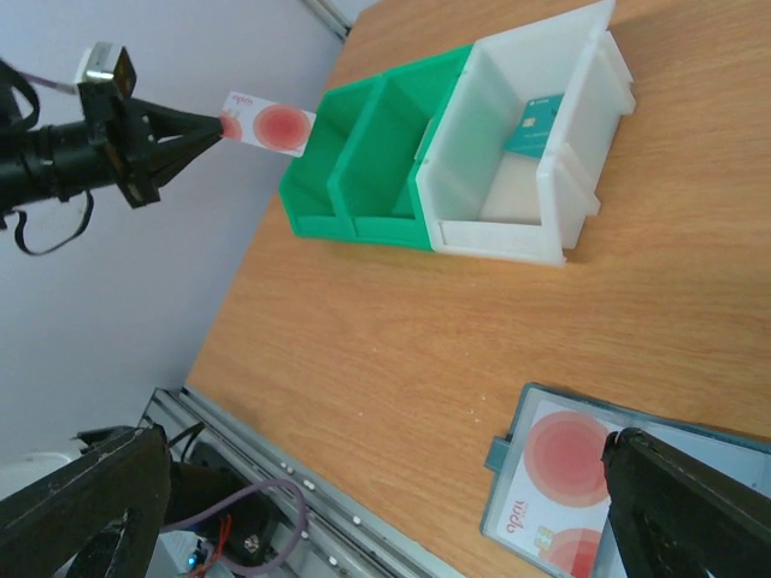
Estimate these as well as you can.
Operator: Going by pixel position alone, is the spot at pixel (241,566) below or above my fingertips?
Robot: below
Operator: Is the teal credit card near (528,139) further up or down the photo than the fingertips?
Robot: up
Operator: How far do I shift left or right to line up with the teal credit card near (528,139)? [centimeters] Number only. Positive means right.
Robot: +12.3
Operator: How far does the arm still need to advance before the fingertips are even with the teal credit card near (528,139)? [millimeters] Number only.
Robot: 355
